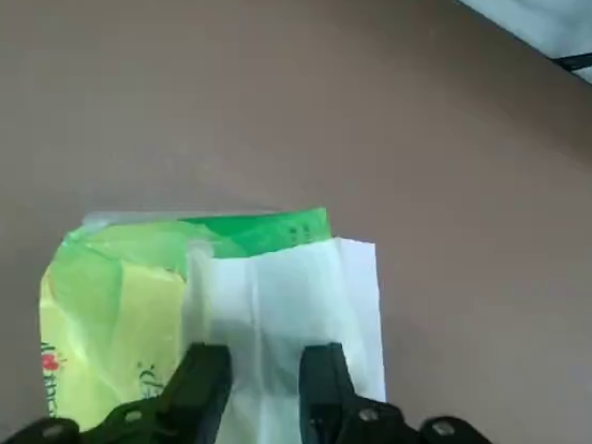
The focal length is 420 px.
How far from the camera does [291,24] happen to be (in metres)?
0.221

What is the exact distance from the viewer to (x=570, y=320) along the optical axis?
0.756 ft

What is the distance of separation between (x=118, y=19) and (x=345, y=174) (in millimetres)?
137

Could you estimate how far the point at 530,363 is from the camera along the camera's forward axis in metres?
0.224

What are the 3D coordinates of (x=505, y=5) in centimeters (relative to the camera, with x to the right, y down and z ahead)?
(12.6, -13.0, 25.3)

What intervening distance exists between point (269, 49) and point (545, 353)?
8.74 inches

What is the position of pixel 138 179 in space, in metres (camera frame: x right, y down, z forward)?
(-0.076, -0.020, 0.200)

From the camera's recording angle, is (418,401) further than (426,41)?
No

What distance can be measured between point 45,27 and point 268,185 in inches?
5.14

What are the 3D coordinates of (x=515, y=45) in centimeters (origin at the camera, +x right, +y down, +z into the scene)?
(12.7, -10.2, 24.3)

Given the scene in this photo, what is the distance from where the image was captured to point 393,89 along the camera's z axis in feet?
0.744

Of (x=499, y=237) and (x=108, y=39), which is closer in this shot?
(x=108, y=39)

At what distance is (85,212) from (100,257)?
57mm

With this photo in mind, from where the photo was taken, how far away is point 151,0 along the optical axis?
21.0 cm

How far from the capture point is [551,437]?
0.727 feet

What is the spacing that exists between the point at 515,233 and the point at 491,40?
0.366 feet

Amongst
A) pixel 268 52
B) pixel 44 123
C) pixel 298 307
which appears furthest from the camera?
pixel 268 52

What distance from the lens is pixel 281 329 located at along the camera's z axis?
0.153 m

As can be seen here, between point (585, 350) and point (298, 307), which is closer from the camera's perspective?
point (298, 307)

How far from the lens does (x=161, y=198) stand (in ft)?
0.659

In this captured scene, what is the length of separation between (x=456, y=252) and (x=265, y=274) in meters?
0.120

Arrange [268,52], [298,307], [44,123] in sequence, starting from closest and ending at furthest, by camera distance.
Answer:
1. [298,307]
2. [44,123]
3. [268,52]

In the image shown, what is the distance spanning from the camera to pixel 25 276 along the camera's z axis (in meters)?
0.187
